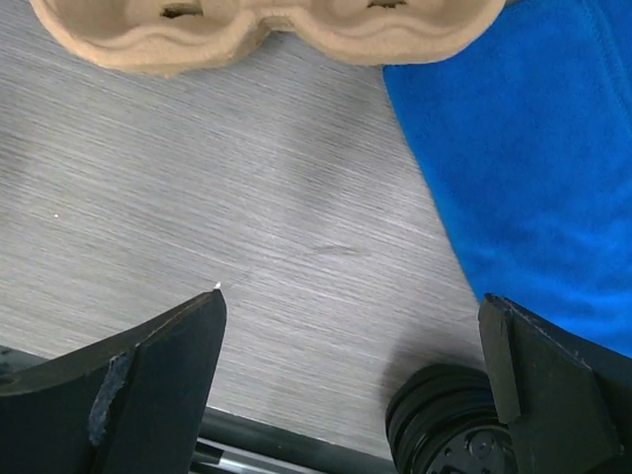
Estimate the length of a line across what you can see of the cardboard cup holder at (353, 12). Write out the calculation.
True size ≈ 19.8 cm
Edge pixels: (42, 23), (492, 23)
Apparent size = 492 − 42 = 450 px
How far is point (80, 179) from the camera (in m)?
0.283
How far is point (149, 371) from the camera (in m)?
0.096
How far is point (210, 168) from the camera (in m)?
0.285
